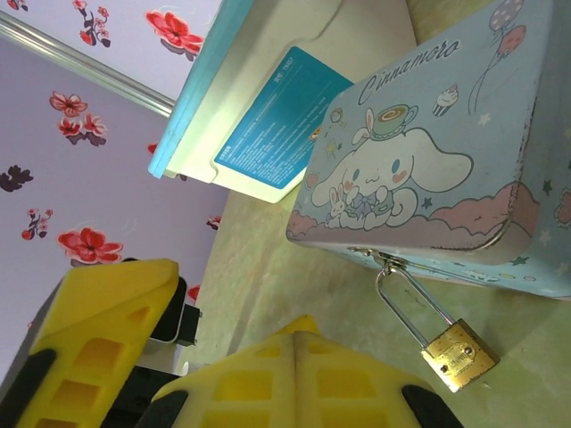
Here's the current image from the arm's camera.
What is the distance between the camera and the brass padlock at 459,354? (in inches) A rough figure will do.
Approximately 7 in.
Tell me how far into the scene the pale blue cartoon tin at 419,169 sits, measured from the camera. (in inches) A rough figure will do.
Approximately 7 in.
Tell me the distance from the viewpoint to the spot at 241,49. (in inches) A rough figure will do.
Approximately 12 in.
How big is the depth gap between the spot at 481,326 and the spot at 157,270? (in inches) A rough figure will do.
Approximately 3 in.
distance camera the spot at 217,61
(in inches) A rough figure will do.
Approximately 12 in.
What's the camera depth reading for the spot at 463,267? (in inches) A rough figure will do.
Approximately 7 in.
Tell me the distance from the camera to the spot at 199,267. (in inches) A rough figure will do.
Approximately 31 in.
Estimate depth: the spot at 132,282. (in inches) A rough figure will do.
Approximately 4 in.
